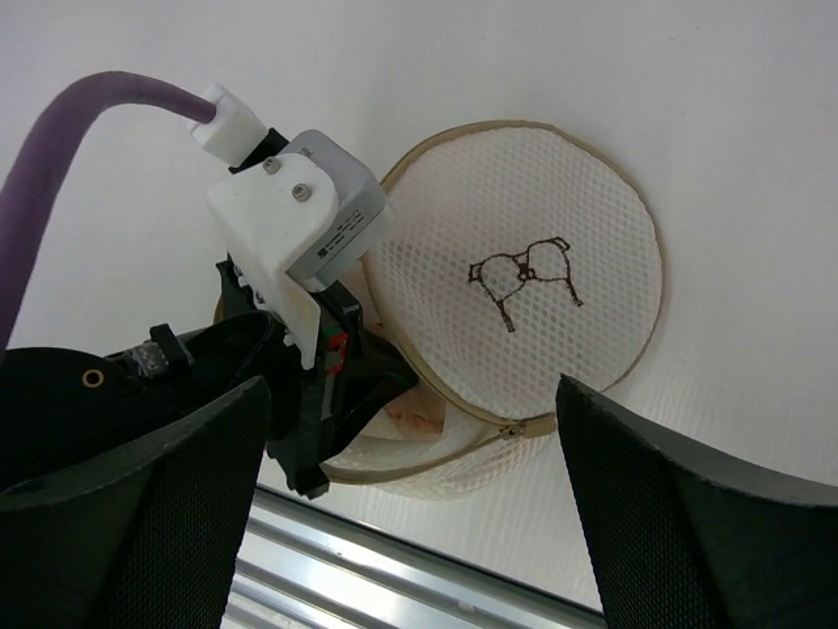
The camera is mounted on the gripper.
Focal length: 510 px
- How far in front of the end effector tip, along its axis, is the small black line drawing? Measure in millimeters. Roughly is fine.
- Roughly 106 mm ahead of the tips.
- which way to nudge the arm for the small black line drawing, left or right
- That's right.
